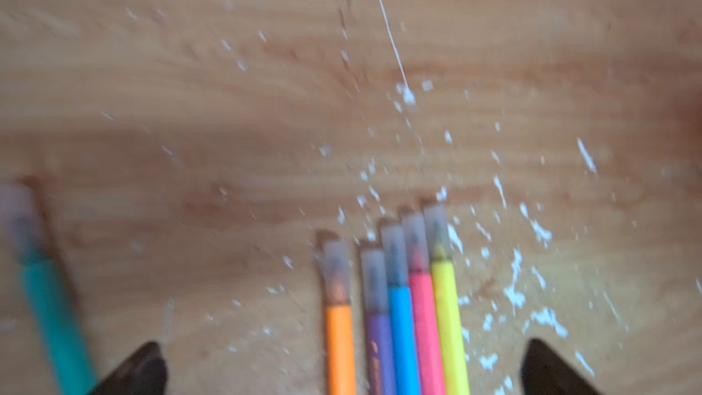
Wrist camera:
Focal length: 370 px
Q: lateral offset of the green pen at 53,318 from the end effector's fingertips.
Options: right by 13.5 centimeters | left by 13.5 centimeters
left by 13.5 centimeters
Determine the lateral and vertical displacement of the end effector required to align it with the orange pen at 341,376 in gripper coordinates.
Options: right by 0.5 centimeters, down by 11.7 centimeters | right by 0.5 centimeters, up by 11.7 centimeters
right by 0.5 centimeters, down by 11.7 centimeters
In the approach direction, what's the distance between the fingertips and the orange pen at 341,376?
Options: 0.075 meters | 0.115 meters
0.075 meters
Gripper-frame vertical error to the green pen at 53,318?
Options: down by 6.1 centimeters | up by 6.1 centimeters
down by 6.1 centimeters
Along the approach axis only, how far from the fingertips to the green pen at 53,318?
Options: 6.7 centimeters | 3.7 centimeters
6.7 centimeters
